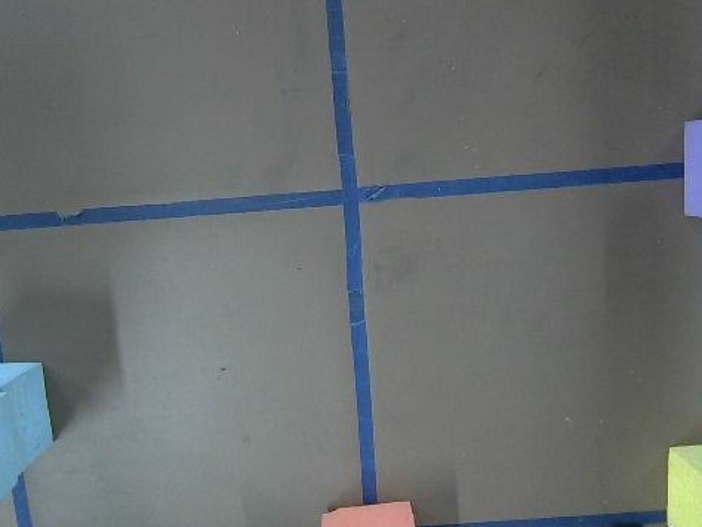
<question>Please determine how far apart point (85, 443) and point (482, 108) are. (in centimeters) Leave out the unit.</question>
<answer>34.9</answer>
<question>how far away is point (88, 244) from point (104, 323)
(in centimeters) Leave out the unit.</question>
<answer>5.4</answer>
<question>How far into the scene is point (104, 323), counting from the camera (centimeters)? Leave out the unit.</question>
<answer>45.9</answer>
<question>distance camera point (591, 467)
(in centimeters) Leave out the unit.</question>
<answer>47.5</answer>
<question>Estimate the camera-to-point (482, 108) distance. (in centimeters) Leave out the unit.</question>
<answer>44.1</answer>
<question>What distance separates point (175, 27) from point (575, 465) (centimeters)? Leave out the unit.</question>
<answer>39.3</answer>
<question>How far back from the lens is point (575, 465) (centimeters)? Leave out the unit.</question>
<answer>47.5</answer>
